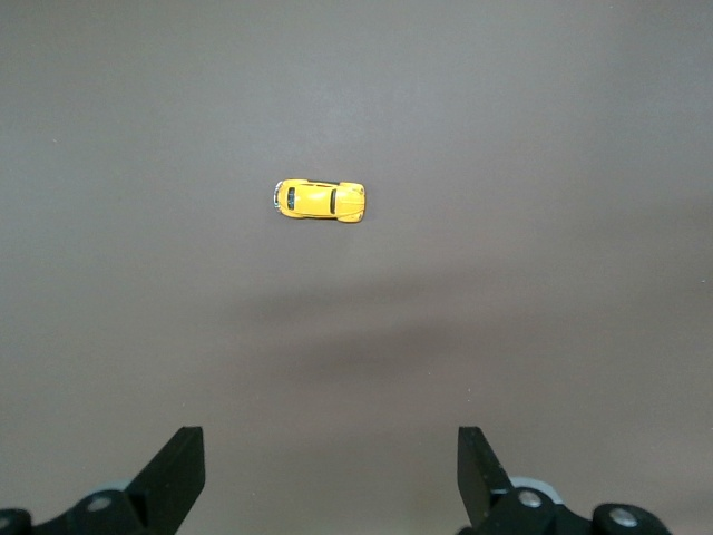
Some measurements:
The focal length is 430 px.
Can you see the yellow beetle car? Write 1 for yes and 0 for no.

1

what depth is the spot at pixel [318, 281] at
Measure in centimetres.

55.8 cm

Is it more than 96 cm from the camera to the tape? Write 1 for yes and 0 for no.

no tape visible

